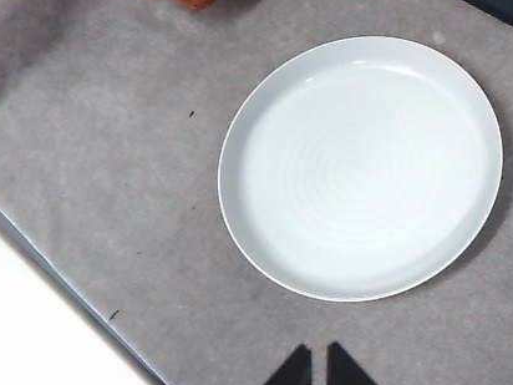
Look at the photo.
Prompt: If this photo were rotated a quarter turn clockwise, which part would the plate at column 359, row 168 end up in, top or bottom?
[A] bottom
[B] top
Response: [A] bottom

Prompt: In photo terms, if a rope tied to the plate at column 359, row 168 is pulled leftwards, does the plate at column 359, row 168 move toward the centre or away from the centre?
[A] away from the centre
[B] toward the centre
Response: [B] toward the centre

